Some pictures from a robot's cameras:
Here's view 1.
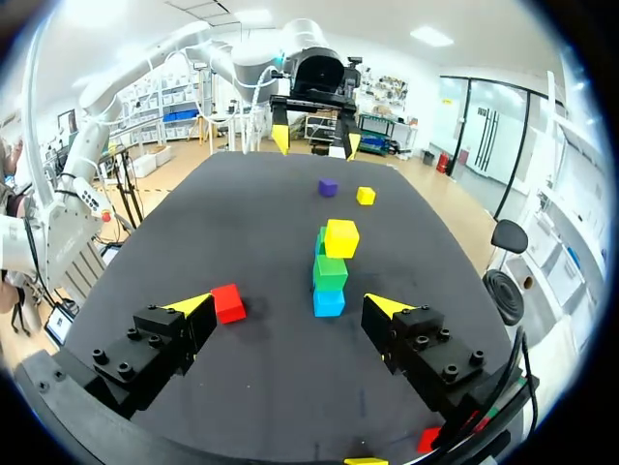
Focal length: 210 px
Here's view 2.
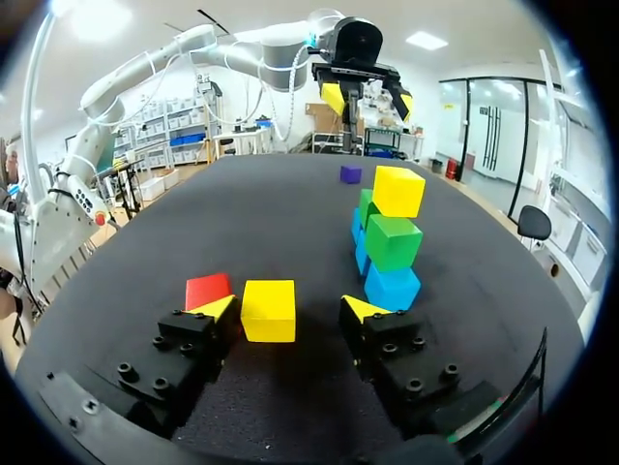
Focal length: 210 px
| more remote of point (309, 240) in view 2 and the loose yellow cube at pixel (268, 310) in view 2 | point (309, 240) in view 2 |
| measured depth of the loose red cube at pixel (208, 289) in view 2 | 11.3cm |
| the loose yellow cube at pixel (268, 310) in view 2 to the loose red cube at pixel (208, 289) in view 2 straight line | 4.1cm |
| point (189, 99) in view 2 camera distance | 329.8cm |
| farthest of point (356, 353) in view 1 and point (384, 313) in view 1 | point (356, 353) in view 1 |
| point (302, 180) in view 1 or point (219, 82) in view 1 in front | point (302, 180) in view 1 |
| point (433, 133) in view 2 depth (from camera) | 362.3cm |
